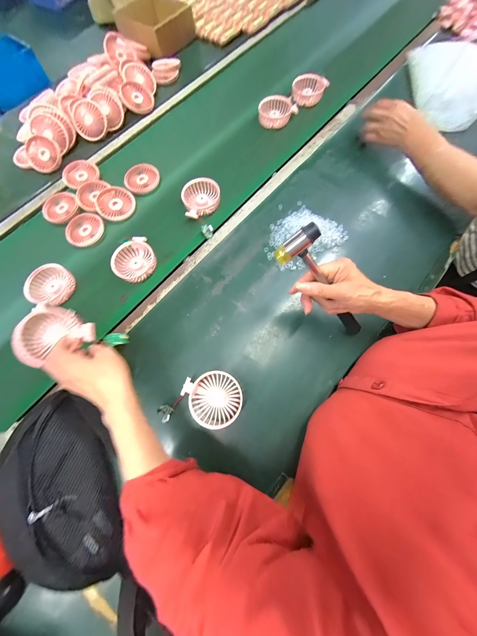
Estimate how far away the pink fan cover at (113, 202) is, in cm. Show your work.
Edge pixels: (95, 204), (136, 204)
True span ~ 10.1 cm
Span in pixels = 136 - 95 = 41 px
Focal length ~ 210 px
Distance from the camera = focal length * true span / span in pixels = 210 * 10.1 / 41 = 51.7 cm
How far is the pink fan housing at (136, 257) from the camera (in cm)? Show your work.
Edge pixels: (110, 262), (157, 262)
True span ~ 10.4 cm
Span in pixels = 157 - 110 = 47 px
Distance from the camera = focal length * true span / span in pixels = 210 * 10.4 / 47 = 46.5 cm
